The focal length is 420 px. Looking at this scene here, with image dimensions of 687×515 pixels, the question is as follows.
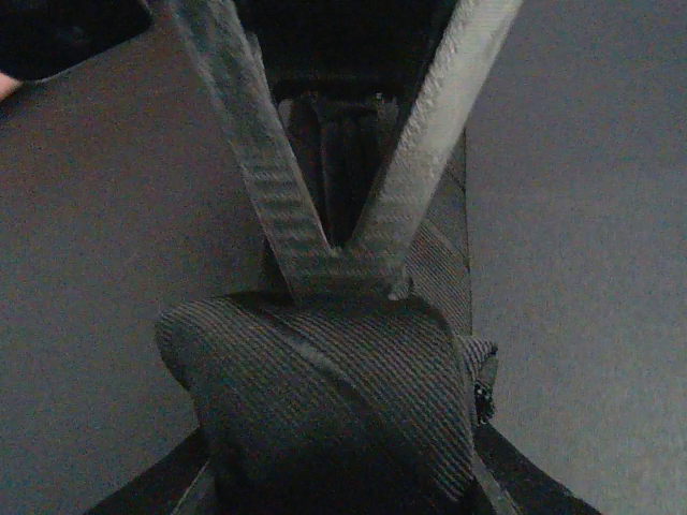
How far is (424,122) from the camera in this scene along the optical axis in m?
0.073

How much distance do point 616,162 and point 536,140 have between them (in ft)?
0.086

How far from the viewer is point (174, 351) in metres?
0.070

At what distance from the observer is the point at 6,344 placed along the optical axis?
0.132m

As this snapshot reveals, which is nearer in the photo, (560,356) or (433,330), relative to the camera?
(433,330)

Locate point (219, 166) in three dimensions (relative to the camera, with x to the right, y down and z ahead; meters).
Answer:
(-0.048, -0.036, 0.163)

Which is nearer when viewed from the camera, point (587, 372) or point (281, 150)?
point (281, 150)

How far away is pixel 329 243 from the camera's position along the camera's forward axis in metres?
0.080

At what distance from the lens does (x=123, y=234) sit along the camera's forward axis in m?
0.151

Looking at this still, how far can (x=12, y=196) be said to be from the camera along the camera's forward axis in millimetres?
171

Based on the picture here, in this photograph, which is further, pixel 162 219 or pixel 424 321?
pixel 162 219

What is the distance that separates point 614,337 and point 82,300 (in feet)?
0.518

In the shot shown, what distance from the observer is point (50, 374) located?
0.406 feet

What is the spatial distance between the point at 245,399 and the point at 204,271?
0.082 meters

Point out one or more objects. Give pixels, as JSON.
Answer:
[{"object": "ribbed black tie", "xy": [344, 397]}]

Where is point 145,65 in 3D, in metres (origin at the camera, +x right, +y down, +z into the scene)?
(-0.101, -0.099, 0.213)

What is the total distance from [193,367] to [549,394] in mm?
82

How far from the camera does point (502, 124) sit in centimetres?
15.3
